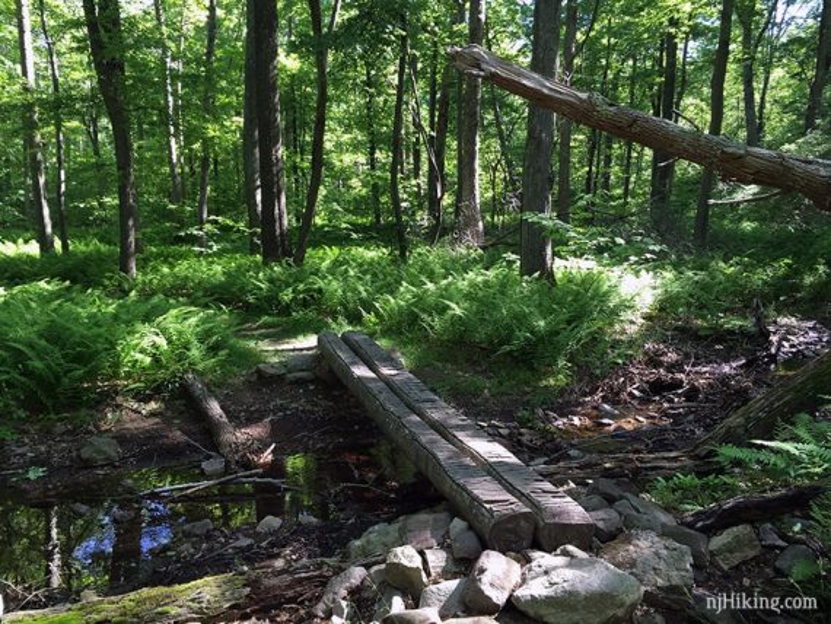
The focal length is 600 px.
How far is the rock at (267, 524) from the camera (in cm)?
502.9
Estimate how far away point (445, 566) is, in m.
3.666
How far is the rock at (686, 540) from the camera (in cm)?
359.6
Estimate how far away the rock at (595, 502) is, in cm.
412.1
